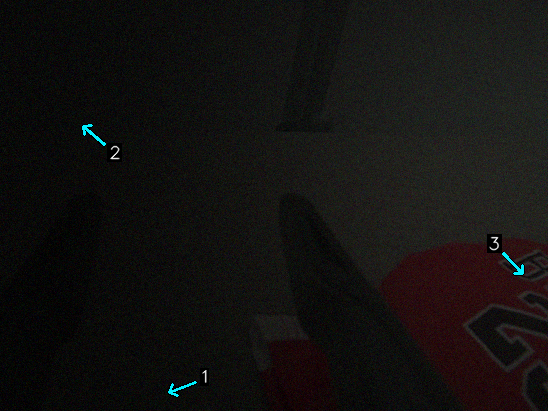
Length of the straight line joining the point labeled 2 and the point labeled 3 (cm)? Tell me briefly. My estimate is 59.8 centimeters.
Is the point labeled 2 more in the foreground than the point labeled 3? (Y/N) N
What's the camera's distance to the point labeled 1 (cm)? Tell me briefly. Around 17.3 centimeters.
